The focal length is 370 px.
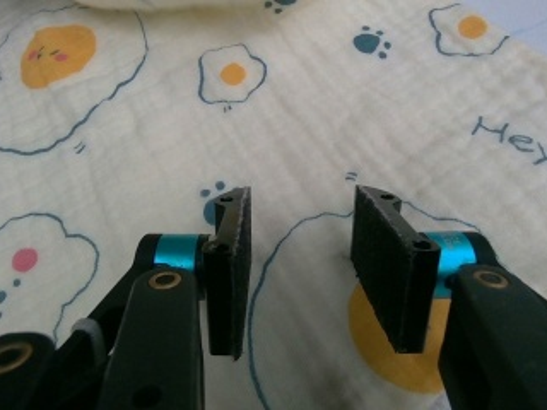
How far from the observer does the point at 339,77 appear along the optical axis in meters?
0.14

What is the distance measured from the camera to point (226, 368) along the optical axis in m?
0.10

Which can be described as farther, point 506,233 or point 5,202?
point 5,202

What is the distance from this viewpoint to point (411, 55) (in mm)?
144

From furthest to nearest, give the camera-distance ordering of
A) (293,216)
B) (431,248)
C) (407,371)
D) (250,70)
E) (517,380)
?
(250,70) > (293,216) > (407,371) > (431,248) > (517,380)

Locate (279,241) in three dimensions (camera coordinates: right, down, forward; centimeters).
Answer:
(0.2, 1.1, 11.6)

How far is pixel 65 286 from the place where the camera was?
116 millimetres

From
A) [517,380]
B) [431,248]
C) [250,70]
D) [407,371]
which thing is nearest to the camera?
[517,380]

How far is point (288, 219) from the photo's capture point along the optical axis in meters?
0.12

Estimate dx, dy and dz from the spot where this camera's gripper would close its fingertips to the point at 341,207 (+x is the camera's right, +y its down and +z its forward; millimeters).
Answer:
(15, -6, 7)

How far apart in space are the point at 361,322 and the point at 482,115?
83 mm

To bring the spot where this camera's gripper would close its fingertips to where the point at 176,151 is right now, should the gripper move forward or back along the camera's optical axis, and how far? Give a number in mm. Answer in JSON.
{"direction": "forward", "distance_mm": 22}

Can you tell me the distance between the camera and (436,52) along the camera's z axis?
143 millimetres

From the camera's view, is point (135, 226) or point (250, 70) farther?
point (250, 70)

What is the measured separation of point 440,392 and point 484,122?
8.8cm

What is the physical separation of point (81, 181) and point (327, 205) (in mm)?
89

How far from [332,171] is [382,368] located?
61mm

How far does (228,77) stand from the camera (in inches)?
5.81

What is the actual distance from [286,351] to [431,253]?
0.05 m

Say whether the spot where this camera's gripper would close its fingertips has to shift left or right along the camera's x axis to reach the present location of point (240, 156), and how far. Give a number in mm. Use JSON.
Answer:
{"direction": "left", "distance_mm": 18}

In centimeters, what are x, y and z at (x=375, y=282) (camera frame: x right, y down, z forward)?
(2.2, 1.7, 8.1)

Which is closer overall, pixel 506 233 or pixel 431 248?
pixel 431 248

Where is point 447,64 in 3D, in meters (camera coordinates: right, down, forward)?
(0.065, -0.053, 0.140)

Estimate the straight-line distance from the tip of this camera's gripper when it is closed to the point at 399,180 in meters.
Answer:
0.04

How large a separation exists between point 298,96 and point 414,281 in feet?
0.31

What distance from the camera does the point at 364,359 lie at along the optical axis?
0.327 ft

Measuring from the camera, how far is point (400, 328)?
70 mm
